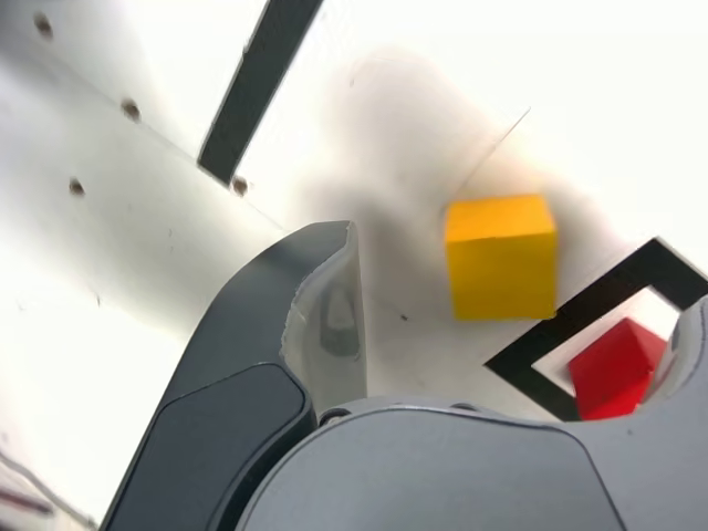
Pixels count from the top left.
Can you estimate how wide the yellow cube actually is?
4.0 cm.
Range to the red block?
19.3 cm.
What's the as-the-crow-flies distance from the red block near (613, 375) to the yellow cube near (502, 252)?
8.8 cm.
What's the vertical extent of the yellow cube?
4.1 cm.
